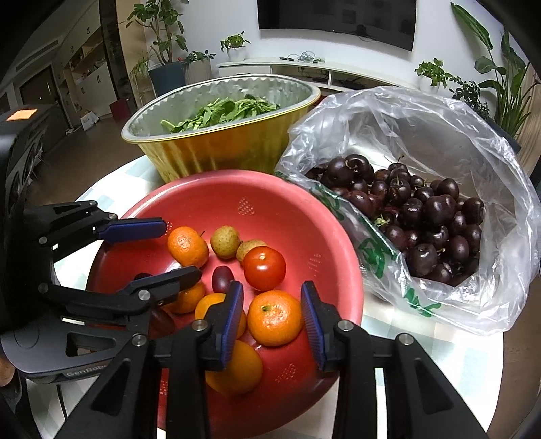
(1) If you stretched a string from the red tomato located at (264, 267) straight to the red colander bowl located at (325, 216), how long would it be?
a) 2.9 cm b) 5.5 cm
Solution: b)
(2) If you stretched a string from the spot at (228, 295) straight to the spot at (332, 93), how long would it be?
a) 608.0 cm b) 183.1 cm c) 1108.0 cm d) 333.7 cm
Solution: b)
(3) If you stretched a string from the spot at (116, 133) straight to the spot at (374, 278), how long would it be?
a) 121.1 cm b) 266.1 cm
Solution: b)
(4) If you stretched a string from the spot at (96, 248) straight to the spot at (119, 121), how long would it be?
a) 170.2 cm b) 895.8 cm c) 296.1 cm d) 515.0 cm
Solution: c)
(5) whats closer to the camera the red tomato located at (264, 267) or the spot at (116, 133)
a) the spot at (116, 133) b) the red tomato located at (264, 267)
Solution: b)
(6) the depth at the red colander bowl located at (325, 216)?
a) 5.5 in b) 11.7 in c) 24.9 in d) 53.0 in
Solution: a)
